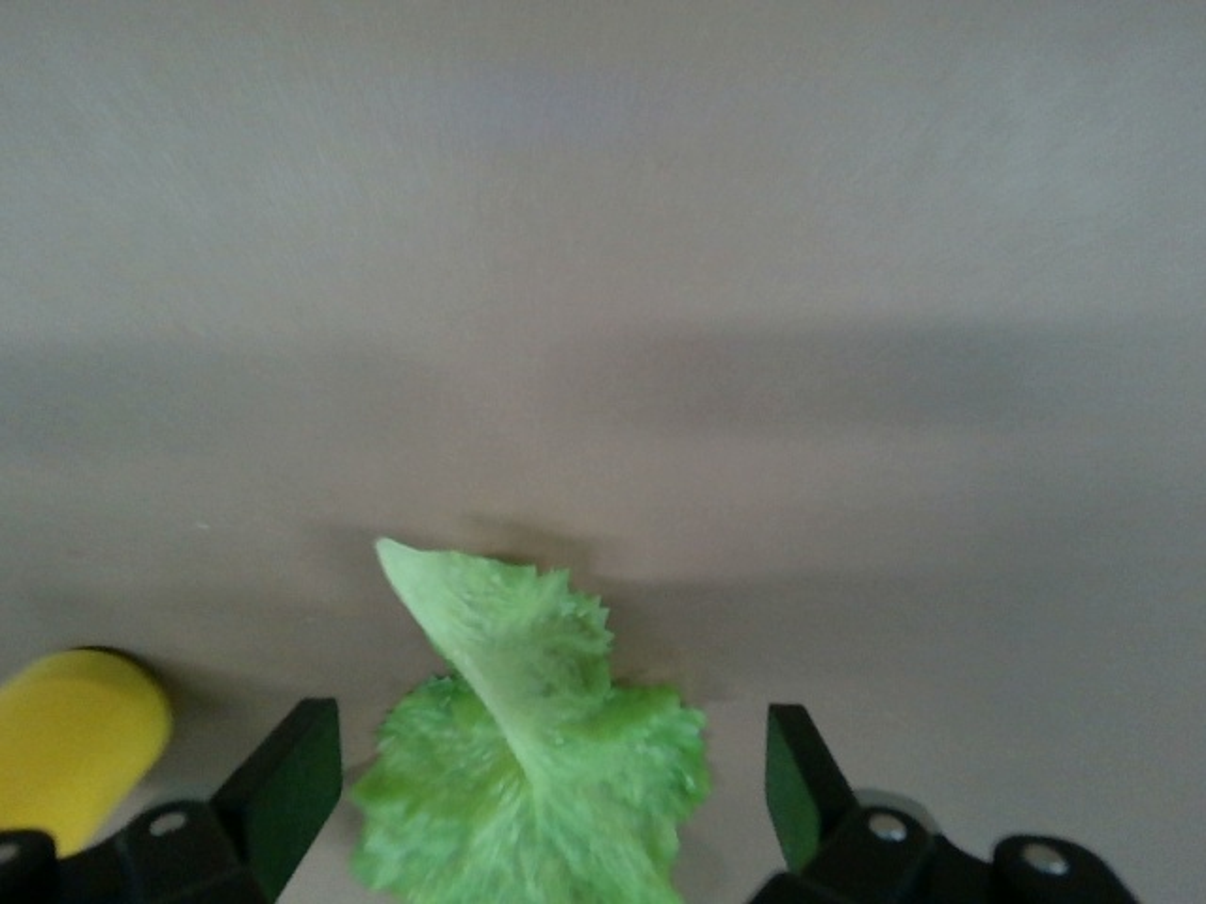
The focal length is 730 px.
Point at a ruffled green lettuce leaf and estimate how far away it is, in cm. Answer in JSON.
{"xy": [537, 773], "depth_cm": 22.3}
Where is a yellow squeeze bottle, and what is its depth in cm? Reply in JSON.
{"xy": [72, 744], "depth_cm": 19.8}
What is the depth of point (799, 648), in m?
0.246
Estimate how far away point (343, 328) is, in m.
0.213
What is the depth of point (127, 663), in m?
0.232
